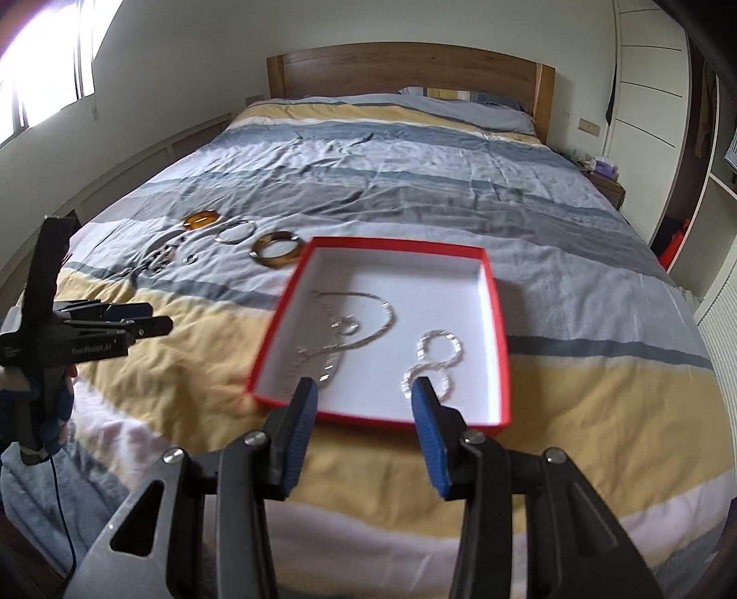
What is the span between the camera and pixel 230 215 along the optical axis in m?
0.462

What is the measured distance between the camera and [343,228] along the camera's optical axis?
0.409 meters

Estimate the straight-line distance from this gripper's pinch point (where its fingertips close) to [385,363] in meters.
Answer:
0.126

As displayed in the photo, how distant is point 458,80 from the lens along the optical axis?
1.180 m

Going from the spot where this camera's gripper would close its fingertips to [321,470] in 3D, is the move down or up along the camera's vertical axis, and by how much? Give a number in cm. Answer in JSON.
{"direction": "down", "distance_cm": 8.3}

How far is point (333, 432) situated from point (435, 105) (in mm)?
1541

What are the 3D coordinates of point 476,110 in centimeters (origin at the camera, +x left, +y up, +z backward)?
(-58.2, 103.7, -111.5)

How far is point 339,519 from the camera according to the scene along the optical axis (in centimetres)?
15.1

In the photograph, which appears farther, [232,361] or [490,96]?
[490,96]

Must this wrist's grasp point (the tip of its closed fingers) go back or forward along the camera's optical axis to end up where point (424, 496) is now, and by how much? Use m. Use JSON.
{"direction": "forward", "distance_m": 0.037}

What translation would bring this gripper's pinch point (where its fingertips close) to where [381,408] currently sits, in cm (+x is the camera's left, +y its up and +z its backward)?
(-1.3, -4.5, -9.5)

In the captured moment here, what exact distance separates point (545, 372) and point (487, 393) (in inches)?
2.67

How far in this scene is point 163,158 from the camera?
126.9cm

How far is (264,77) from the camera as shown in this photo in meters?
1.426

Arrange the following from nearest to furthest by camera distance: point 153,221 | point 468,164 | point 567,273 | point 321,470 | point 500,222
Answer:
1. point 321,470
2. point 567,273
3. point 500,222
4. point 153,221
5. point 468,164

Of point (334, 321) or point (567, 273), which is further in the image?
point (567, 273)

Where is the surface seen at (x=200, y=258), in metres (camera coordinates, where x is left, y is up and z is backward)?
(0.251, 0.078, -0.375)

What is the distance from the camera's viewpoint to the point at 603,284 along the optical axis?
0.303m

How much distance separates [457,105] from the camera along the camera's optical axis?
1137mm

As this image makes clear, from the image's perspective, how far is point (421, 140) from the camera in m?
0.826

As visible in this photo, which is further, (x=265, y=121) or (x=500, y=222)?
(x=265, y=121)

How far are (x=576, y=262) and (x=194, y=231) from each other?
0.644m

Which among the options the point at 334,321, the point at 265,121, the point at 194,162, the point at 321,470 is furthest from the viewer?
the point at 265,121

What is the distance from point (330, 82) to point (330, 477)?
77.63 inches

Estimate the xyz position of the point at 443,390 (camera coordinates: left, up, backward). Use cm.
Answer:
(-6.8, -6.9, -23.1)

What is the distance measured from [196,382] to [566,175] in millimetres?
1042

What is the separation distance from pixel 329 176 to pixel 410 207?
231 mm
